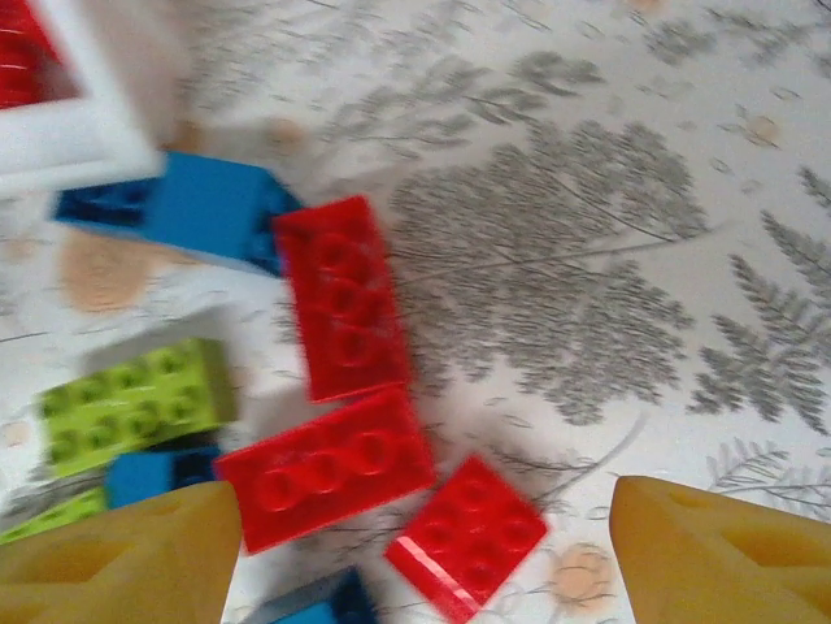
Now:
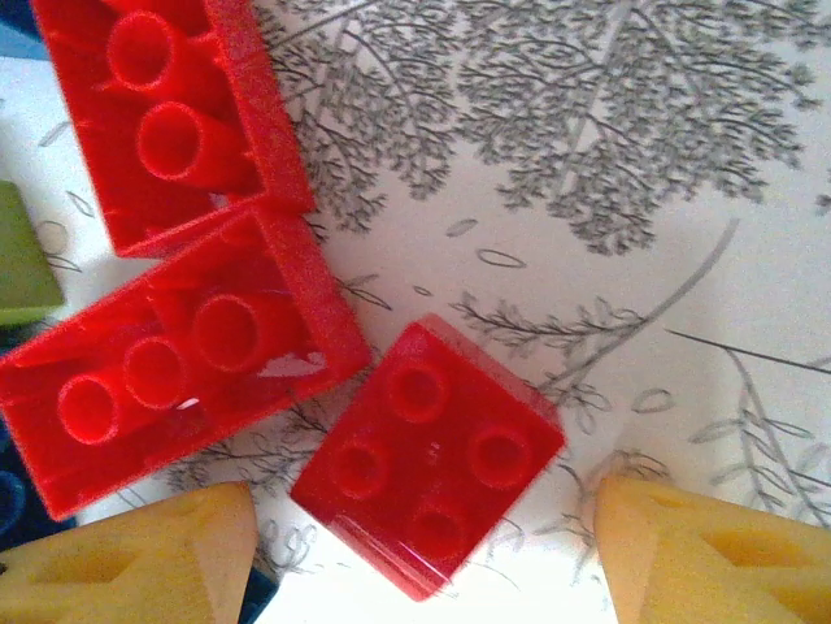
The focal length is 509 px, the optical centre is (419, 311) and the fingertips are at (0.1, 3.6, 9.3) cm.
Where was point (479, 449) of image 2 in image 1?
[504, 530]
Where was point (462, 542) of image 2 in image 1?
[492, 583]
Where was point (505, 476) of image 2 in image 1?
[517, 546]
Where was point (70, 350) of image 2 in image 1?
[273, 453]
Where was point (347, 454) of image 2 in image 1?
[430, 528]
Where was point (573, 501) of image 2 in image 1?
[552, 572]
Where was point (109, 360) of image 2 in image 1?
[295, 462]
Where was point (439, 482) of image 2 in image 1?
[481, 547]
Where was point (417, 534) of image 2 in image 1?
[467, 577]
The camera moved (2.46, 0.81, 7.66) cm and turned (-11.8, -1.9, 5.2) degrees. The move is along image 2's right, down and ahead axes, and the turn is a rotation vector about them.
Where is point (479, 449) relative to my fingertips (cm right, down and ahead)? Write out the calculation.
Same point in image 1: (504, 530)
Lens distortion: small
Corrected for the turn = (504, 530) rotated by (11.8, 1.9, -5.2) degrees = (530, 407)
Shift in x = 530 - 479 = 51 px
Pixels from centre = 530 - 419 = 111 px
Depth = (focal length * move right - pixels from centre * move ahead) / shift = (509 * 2.46 - 111 * 7.66) / 51 = (1252.14 - 850.26) / 51 = 401.88 / 51 = 7.9 cm
Right of the camera = (x - centre x) * depth / focal length = (479 - 419) * 7.9 / 509 = 0.9 cm
Down from the camera = (y - centre y) * depth / focal length = (449 - 311) * 7.9 / 509 = 2.1 cm
From the fingertips = (right, down, depth) - fingertips = (0.9, 2.1, 7.9) - (0.1, 3.6, 9.3) = (0.8, -1.5, -1.4) cm
Between the fingers? no
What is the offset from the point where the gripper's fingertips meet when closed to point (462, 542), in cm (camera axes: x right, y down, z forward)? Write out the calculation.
Same point in image 1: (492, 583)
Lens distortion: small
Corrected for the turn = (492, 583) rotated by (11.8, 1.9, -5.2) degrees = (521, 454)
Shift in y = 454 - 542 = -88 px
Pixels from centre = 454 - 311 = 143 px
Depth = (focal length * move down - pixels from centre * move ahead) / shift = (509 * 0.81 - 143 * 7.66) / (-88) = (412.29 - 1095.38) / (-88) = -683.09 / (-88) = 7.8 cm
Right of the camera = (x - centre x) * depth / focal length = (462 - 419) * 7.8 / 509 = 0.7 cm
Down from the camera = (y - centre y) * depth / focal length = (542 - 311) * 7.8 / 509 = 3.5 cm
From the fingertips = (right, down, depth) - fingertips = (0.7, 3.5, 7.8) - (0.1, 3.6, 9.3) = (0.6, -0.1, -1.5) cm
Between the fingers? yes
